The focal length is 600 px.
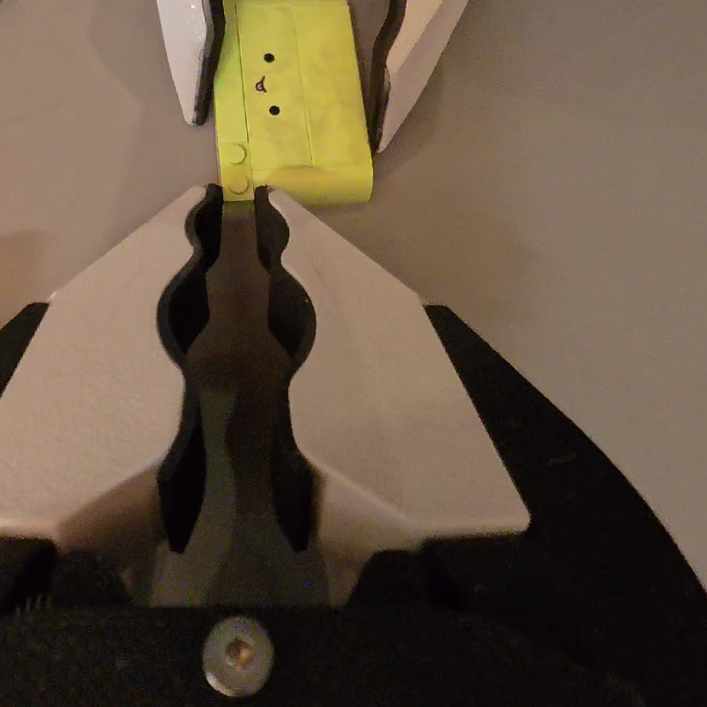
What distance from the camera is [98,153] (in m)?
0.14

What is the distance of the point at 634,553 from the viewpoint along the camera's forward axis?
0.07 metres

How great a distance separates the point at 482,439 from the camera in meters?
0.08

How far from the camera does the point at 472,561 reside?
6.9 cm

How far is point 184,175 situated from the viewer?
0.489 feet

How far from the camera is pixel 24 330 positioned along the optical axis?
3.26 inches

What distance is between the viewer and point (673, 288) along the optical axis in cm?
18.7

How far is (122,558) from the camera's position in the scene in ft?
0.24

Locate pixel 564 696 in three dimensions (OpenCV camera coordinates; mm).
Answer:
(15, 26, 57)

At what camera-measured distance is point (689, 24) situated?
7.85 inches
